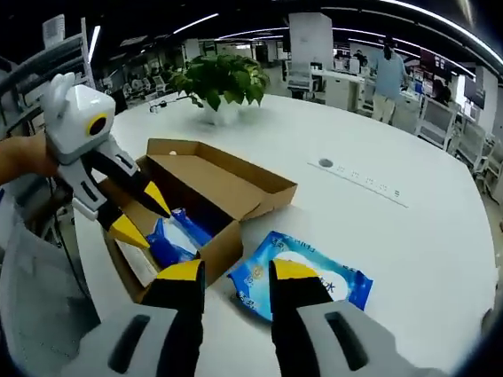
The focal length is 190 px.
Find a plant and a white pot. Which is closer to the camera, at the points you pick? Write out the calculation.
Plant: at (238, 78), depth ≈ 55.8 cm
White pot: at (226, 115), depth ≈ 71.0 cm
Comparison: 55.8 < 71.0
Closer to the camera: plant
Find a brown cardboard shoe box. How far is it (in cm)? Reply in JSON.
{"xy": [223, 191], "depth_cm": 30.7}
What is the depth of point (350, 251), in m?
0.251
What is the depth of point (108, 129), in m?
0.167
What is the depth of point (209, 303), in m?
0.217
